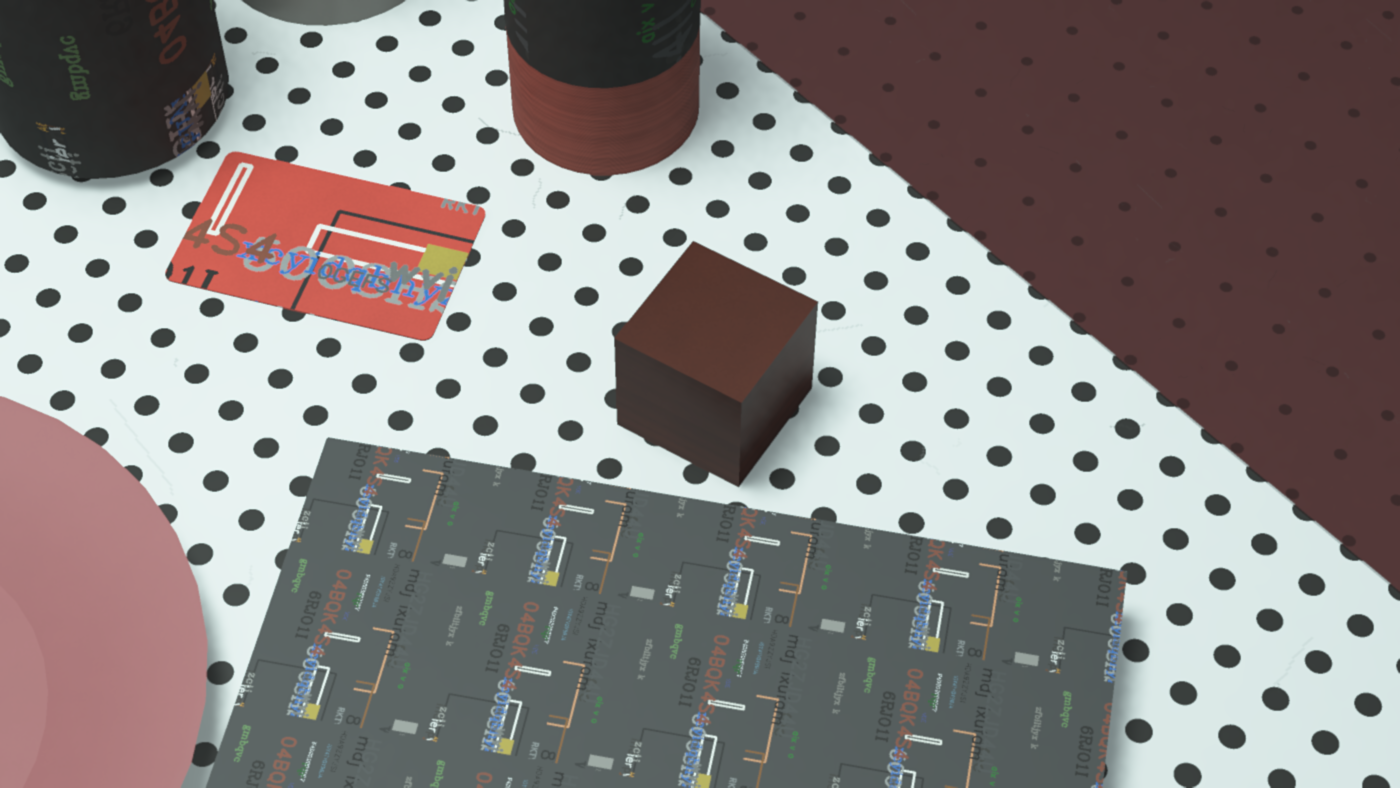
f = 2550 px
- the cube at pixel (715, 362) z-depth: 70.4 centimeters
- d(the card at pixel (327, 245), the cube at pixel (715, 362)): 14.5 centimeters
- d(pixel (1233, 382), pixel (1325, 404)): 6.8 centimeters
